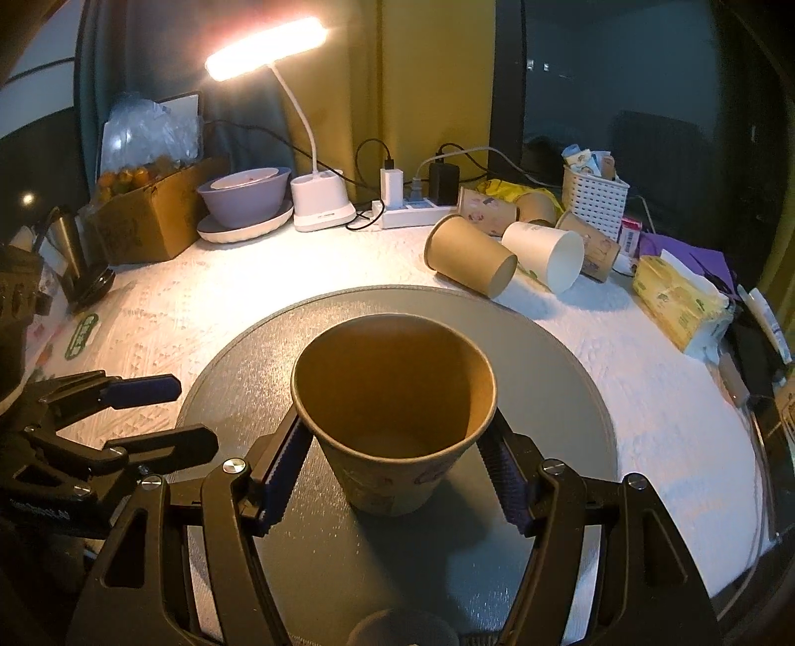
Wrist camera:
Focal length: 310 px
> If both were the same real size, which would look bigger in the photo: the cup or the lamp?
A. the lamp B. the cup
B.
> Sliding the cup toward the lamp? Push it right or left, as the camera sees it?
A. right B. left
B.
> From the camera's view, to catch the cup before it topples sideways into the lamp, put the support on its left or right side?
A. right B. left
B.
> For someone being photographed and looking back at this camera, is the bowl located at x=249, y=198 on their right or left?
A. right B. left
A.
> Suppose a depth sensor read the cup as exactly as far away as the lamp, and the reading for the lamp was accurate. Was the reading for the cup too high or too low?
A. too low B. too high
B.
